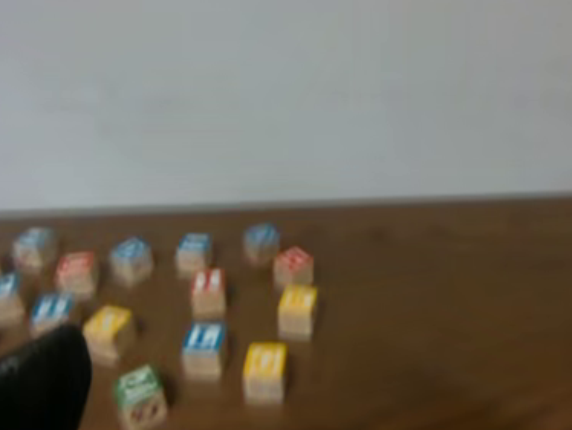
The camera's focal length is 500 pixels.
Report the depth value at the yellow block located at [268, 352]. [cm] 39.4
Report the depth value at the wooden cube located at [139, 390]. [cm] 36.6
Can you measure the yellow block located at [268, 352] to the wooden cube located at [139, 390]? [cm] 9.8
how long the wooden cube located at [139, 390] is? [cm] 4.3
